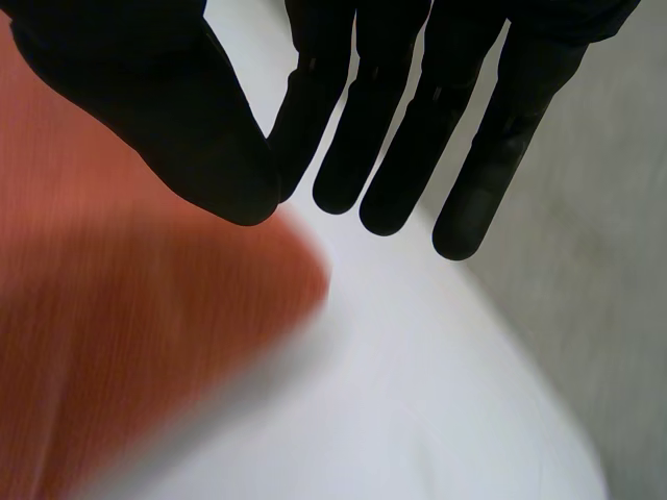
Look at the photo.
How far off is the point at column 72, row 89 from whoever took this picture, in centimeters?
The depth at the point at column 72, row 89 is 6.3 cm.

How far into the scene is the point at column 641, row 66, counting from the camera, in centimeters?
The point at column 641, row 66 sits 49.4 cm from the camera.

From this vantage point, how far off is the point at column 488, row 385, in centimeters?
As far as I can tell, the point at column 488, row 385 is 42.7 cm from the camera.

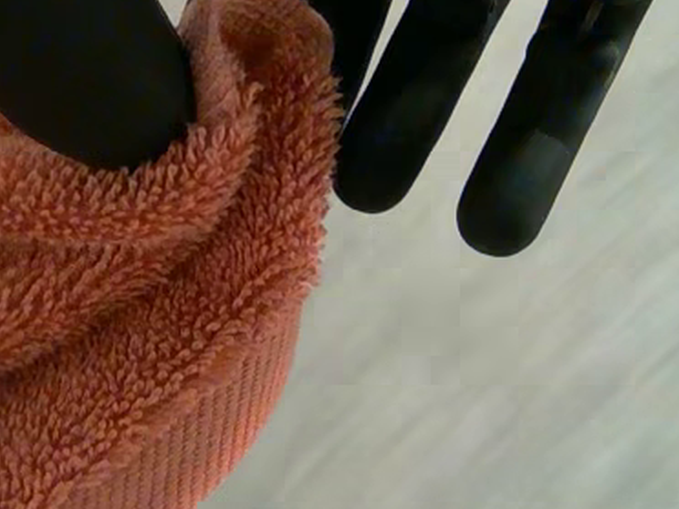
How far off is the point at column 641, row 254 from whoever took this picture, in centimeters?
The depth at the point at column 641, row 254 is 66.6 cm.

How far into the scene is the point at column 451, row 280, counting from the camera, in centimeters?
The point at column 451, row 280 sits 60.6 cm from the camera.

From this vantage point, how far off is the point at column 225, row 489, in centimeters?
As far as I can tell, the point at column 225, row 489 is 51.5 cm from the camera.

